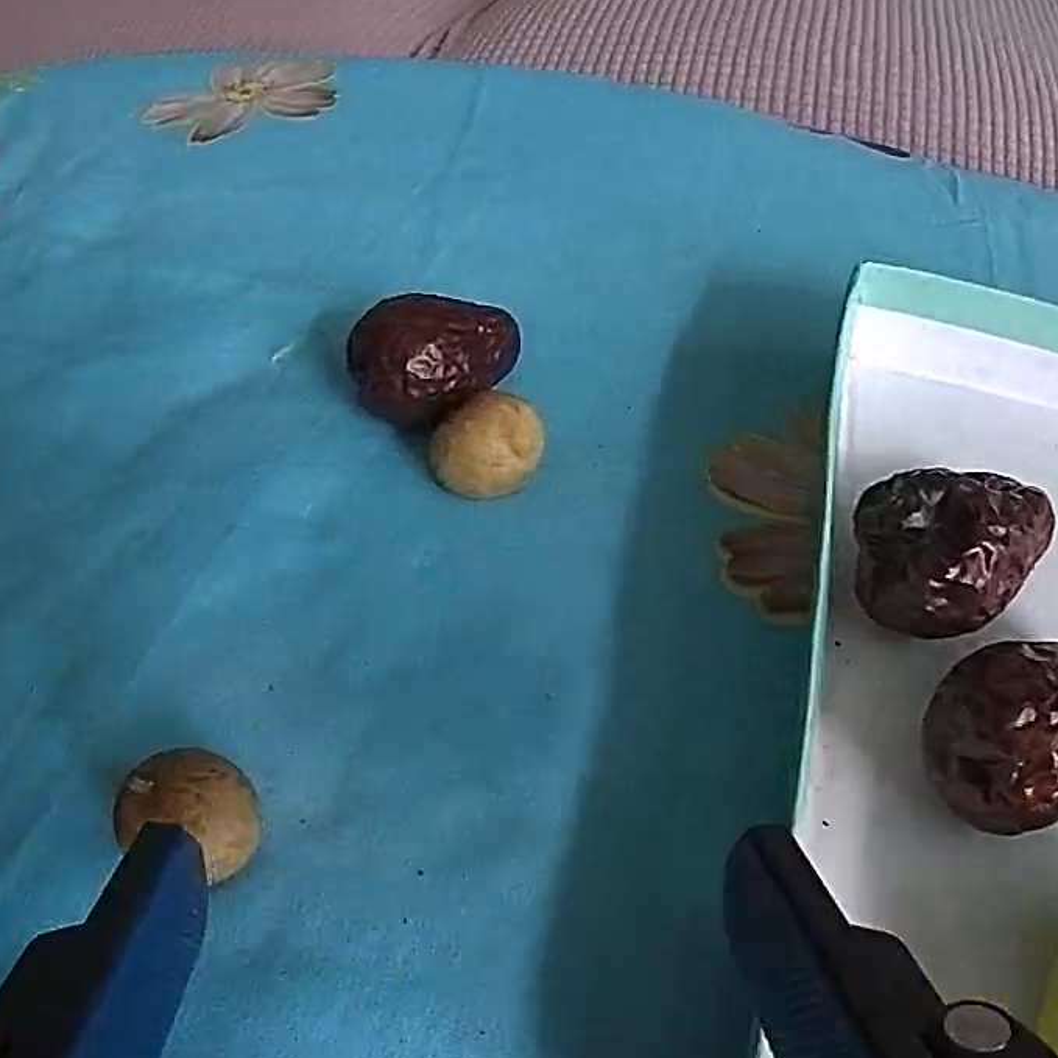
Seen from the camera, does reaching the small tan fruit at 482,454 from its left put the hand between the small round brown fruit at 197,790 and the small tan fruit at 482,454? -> yes
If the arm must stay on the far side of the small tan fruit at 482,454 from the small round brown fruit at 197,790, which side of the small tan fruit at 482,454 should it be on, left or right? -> right
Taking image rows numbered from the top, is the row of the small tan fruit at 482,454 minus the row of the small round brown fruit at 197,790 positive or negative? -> negative
